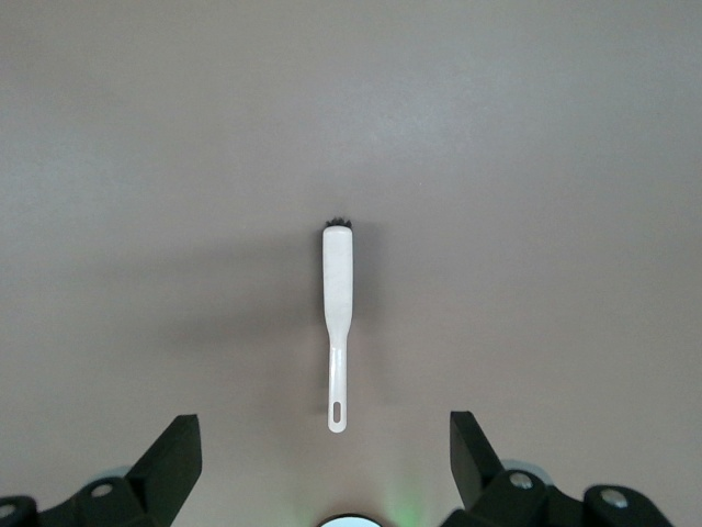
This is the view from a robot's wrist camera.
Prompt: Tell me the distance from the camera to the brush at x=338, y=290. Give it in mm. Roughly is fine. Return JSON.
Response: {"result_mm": 570}

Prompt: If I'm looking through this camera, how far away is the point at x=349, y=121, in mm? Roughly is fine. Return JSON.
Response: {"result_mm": 562}

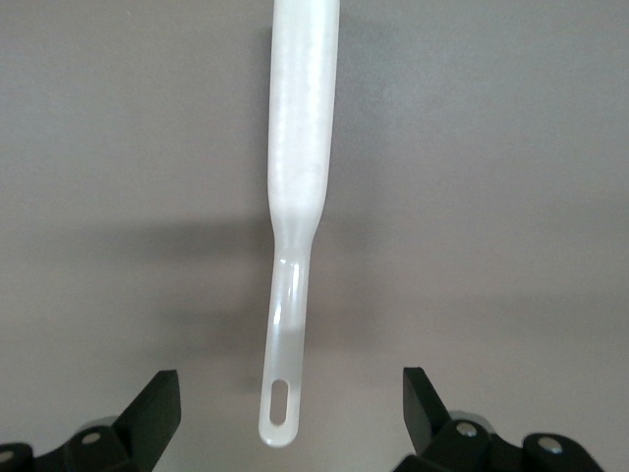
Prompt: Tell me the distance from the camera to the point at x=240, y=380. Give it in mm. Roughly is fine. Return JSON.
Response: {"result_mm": 315}

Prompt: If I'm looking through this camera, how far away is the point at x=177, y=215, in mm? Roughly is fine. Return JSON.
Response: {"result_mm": 284}

